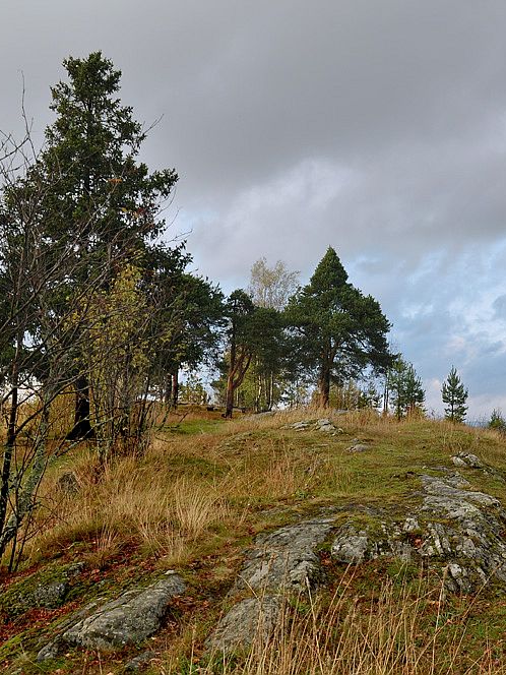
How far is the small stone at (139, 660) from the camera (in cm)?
353.9
